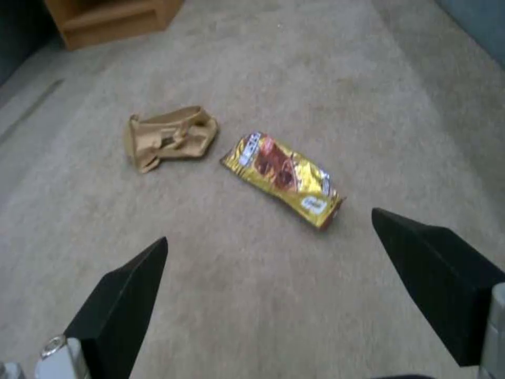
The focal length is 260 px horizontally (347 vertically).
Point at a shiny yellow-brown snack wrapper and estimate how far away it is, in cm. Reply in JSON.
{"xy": [262, 161], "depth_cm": 39.5}
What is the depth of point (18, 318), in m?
0.328
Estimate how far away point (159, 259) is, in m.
0.118
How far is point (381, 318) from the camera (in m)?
0.252
